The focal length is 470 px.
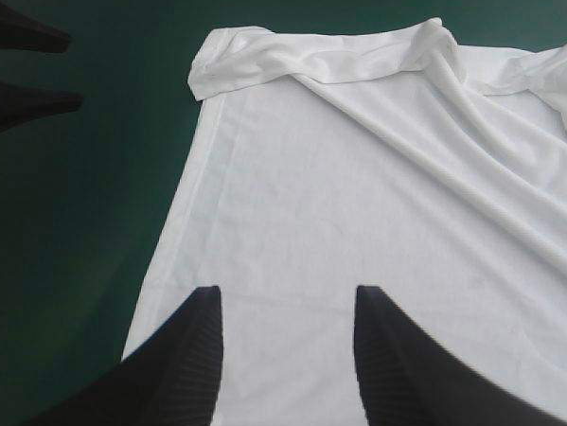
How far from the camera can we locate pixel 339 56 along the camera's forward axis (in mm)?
486

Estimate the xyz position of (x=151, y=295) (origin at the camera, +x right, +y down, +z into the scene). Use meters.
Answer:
(-0.124, 0.078, 0.445)

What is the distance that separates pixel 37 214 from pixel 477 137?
0.45 metres

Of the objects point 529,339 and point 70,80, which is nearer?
point 529,339

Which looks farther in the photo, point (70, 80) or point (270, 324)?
point (70, 80)

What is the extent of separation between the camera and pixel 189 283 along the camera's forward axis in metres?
0.44

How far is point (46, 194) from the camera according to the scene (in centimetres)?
51.5

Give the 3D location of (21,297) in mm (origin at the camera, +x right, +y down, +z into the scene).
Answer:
(-262, 84, 473)

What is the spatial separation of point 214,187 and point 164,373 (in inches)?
15.54

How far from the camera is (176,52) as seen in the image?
556 mm

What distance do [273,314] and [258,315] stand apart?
13mm

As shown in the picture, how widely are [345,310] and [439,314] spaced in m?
0.07

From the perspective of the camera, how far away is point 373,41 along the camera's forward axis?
494 millimetres

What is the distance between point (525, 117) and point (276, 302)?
0.28 m

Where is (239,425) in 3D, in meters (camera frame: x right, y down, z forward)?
(-0.036, 0.171, 0.385)

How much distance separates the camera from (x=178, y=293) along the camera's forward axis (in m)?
0.44

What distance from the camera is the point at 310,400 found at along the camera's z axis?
380mm

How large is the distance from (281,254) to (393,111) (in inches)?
6.82

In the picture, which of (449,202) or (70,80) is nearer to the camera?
(449,202)

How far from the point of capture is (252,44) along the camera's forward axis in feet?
1.68

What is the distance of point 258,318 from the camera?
1.356 ft
